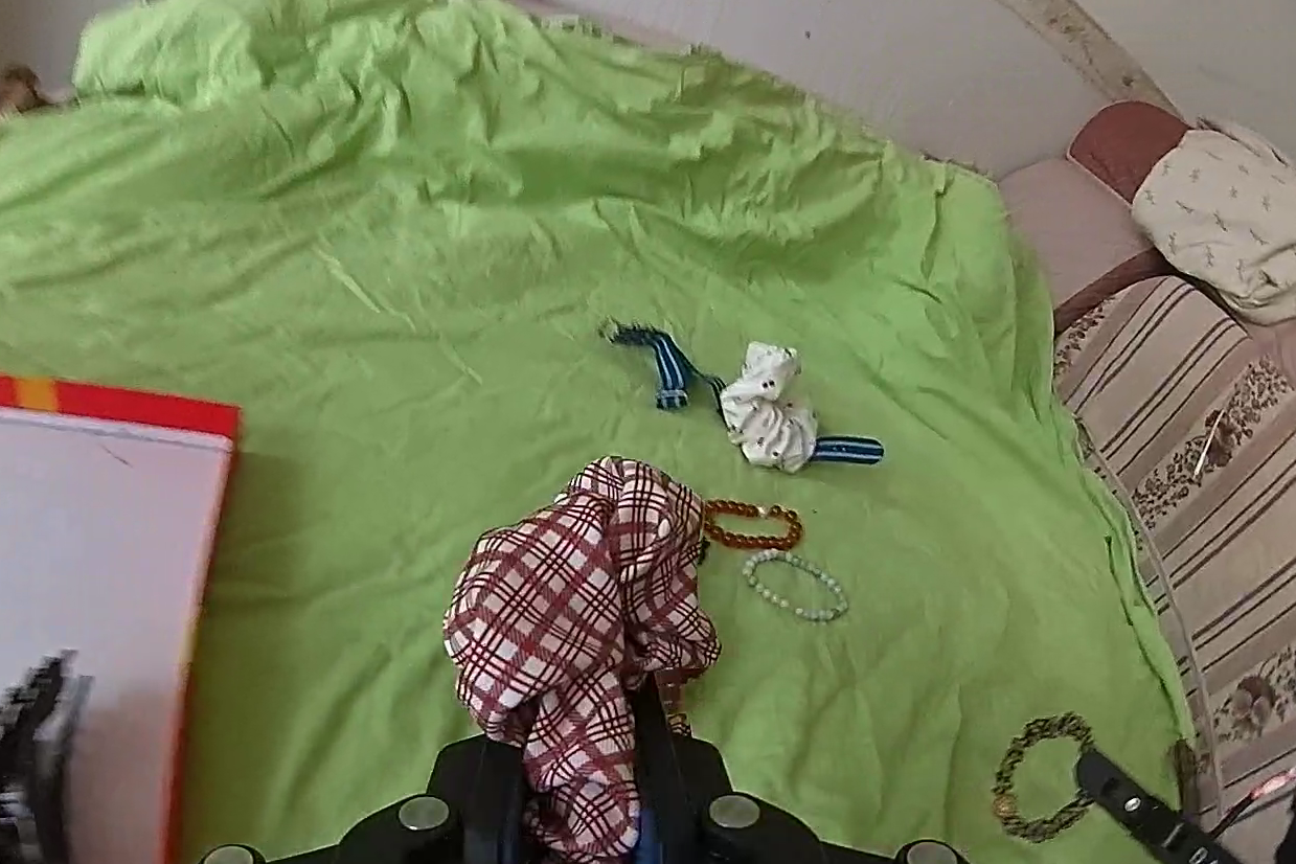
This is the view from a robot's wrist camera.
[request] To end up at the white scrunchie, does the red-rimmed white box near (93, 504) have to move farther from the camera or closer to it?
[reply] farther
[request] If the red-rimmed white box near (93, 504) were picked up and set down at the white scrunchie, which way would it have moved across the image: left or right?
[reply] right
